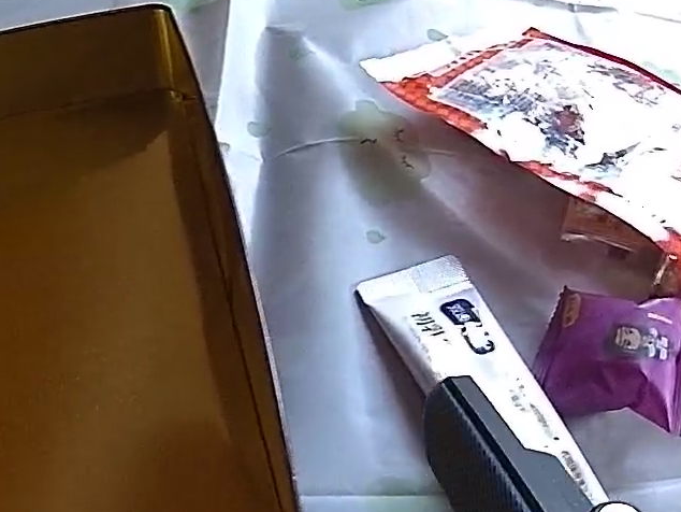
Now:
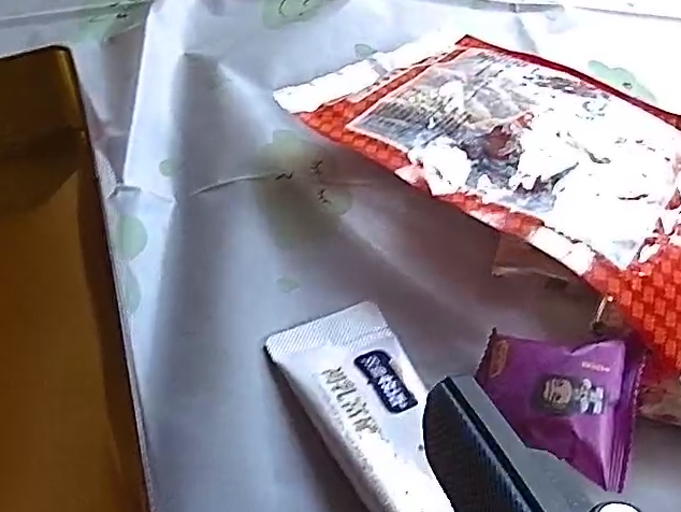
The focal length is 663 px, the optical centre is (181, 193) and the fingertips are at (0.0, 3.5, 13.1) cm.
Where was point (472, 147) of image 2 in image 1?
[544, 122]
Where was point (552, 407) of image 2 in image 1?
[623, 351]
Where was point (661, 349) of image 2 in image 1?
out of view
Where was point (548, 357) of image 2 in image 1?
[619, 308]
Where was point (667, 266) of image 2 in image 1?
out of view
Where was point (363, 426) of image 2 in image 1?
[452, 365]
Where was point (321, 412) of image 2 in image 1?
[412, 351]
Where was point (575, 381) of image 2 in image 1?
[643, 330]
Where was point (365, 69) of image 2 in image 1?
[443, 49]
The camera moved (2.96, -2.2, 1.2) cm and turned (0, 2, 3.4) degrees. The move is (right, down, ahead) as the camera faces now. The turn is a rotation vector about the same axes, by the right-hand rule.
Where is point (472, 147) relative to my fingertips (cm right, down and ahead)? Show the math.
In image 1: (544, 122)
Lens distortion: too large to triangulate
Estimated depth ≈ 25.8 cm
Right of the camera ≈ 12.2 cm
Down from the camera ≈ -1.9 cm
From the fingertips = (right, down, depth) - fingertips = (12.2, -1.9, 25.8) - (0.0, 3.5, 13.1) = (12.2, -5.4, 12.7) cm
If I closed now, would that point be between the fingertips? no
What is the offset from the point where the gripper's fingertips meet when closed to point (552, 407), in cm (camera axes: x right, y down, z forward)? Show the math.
In image 1: (623, 351)
Lens distortion: too large to triangulate
Estimated depth ≈ 17.4 cm
Right of the camera ≈ 11.5 cm
Down from the camera ≈ 6.6 cm
From the fingertips = (right, down, depth) - fingertips = (11.5, 6.6, 17.4) - (0.0, 3.5, 13.1) = (11.5, 3.1, 4.3) cm
If I closed now, would that point be between the fingertips? no
